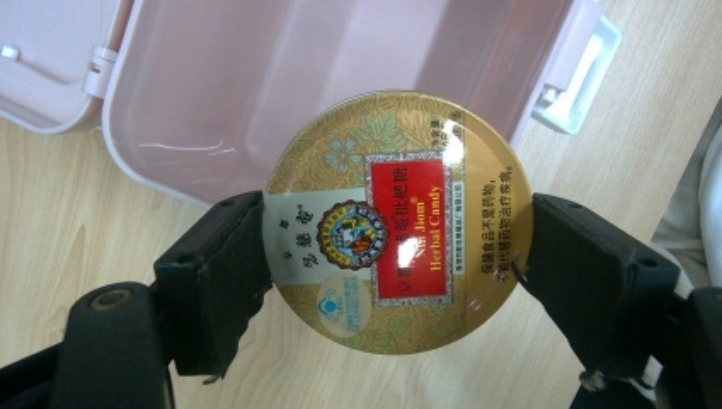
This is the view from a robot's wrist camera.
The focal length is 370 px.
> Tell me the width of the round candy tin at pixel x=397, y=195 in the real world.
66 millimeters
